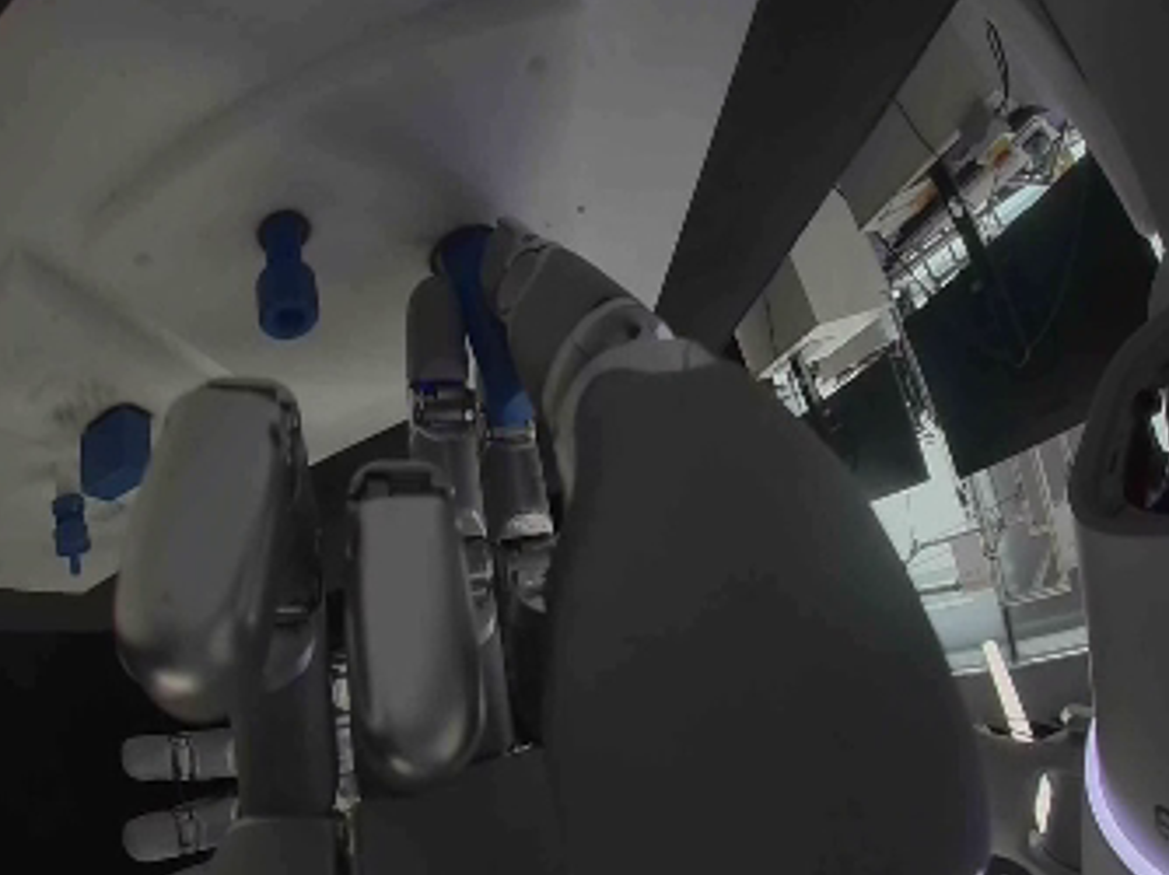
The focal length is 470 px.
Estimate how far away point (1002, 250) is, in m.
0.710
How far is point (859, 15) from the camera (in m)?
0.106
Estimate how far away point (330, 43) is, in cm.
6.4
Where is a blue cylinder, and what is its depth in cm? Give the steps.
Location: (285, 285)
Endpoints: (287, 211), (287, 337)
Size in pixels = 337 - 211 = 126 px
True size ≈ 2.3 cm
Depth = focal length * true size / size in pixels = 470 * 2.3 / 126 = 8.6 cm
